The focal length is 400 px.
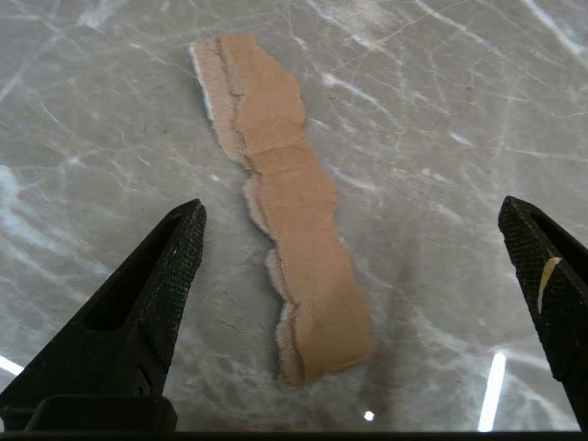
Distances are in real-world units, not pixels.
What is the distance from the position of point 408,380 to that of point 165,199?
9.5 cm

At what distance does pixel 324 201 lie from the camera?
136 mm

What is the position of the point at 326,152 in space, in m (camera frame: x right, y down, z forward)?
(0.012, -0.025, 0.148)

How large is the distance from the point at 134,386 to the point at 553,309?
8.8 centimetres

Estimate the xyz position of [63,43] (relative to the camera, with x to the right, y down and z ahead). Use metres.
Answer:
(-0.081, -0.062, 0.145)

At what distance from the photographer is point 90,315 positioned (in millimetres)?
78

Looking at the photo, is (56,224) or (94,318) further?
(56,224)

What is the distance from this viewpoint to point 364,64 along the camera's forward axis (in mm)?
171

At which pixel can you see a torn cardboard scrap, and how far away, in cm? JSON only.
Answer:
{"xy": [288, 207], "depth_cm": 13.2}

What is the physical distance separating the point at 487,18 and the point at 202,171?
6.99 inches

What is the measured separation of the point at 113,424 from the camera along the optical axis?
56mm

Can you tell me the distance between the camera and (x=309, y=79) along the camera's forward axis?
161 mm

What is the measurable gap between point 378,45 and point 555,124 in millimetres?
94

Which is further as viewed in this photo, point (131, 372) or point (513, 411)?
point (513, 411)

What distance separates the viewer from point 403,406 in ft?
0.38

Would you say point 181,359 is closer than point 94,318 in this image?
No

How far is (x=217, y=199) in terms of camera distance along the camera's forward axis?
0.13 metres

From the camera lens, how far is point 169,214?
0.11m
